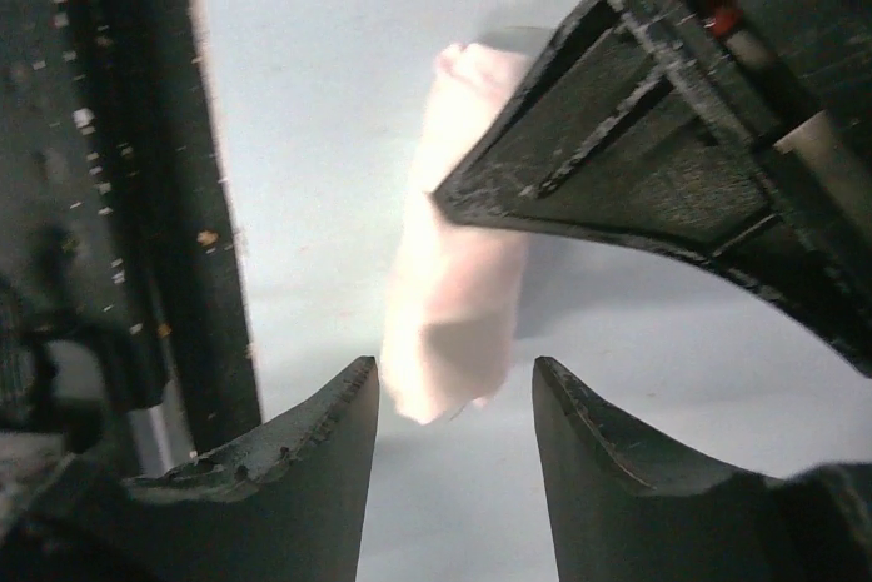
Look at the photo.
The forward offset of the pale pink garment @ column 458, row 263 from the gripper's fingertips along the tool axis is 36 mm.
